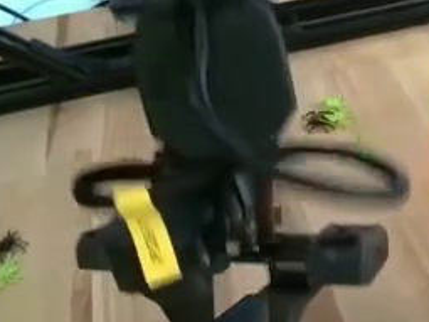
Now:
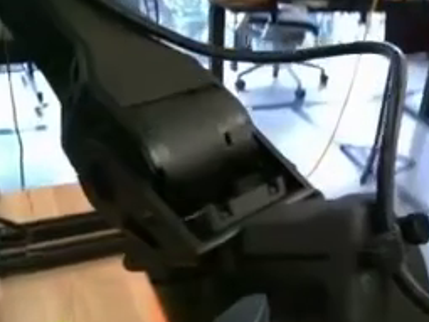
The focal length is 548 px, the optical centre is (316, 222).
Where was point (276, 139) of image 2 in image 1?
out of view
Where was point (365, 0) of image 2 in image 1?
out of view
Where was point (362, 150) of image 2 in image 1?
out of view
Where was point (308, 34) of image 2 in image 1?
out of view
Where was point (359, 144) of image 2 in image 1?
out of view
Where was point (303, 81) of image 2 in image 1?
out of view
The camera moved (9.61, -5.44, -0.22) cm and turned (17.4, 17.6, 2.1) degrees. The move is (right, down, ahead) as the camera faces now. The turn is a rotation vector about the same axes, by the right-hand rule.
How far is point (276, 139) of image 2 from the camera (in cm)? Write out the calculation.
Match in image 1: out of view, so can't triangulate
Depth by eye ≈ 295.2 cm
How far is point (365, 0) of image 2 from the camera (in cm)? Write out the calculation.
Match in image 1: out of view, so can't triangulate
Depth by eye ≈ 233.5 cm
